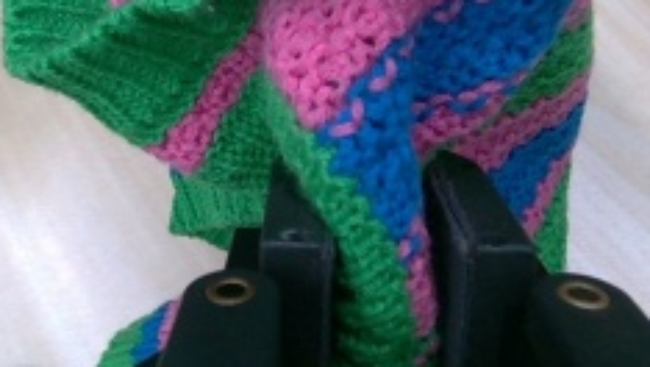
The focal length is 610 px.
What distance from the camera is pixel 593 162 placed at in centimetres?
22.7

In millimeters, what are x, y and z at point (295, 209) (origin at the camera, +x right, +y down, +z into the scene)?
(-4, 3, 81)

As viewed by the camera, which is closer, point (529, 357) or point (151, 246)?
point (529, 357)

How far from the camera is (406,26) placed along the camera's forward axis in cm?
7.4

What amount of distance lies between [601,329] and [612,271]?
0.171 metres

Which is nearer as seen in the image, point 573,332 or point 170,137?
point 573,332

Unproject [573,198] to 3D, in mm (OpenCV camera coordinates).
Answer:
(91, 5, 225)

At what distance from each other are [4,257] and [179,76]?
0.599ft

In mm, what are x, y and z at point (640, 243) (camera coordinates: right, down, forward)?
(113, 21, 219)

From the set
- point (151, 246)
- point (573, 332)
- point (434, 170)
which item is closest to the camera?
point (573, 332)

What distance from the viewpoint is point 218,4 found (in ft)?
0.267

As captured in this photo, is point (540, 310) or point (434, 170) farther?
point (434, 170)

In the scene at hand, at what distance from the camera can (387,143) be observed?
7.4cm

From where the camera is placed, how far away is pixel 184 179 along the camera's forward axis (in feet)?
0.453

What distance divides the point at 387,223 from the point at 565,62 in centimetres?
3.7

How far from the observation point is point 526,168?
0.331 ft

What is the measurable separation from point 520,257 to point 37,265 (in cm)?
21.2

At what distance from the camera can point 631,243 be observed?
21.9cm

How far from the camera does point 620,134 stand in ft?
0.751

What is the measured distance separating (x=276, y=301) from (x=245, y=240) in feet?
0.084

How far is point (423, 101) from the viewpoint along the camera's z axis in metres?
0.084

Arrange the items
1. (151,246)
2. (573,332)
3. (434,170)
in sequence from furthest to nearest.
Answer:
(151,246), (434,170), (573,332)

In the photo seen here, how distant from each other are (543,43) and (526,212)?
0.039 m
